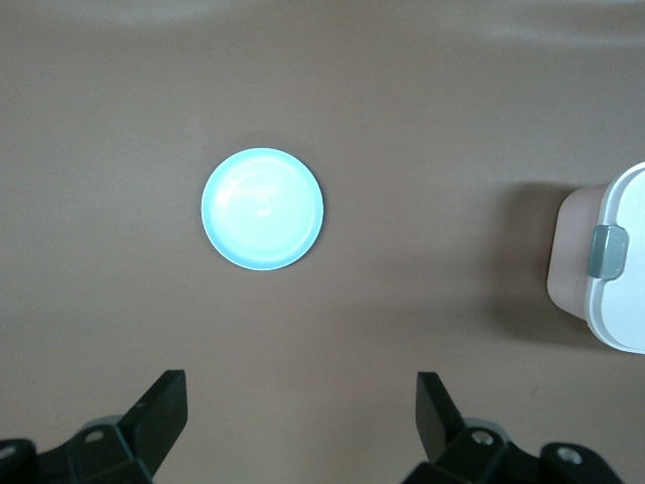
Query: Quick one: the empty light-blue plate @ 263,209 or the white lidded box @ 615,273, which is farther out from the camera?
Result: The empty light-blue plate
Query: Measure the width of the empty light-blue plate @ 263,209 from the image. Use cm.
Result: Approximately 18.8 cm
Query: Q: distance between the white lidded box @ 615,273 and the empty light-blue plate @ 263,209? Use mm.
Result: Approximately 474 mm
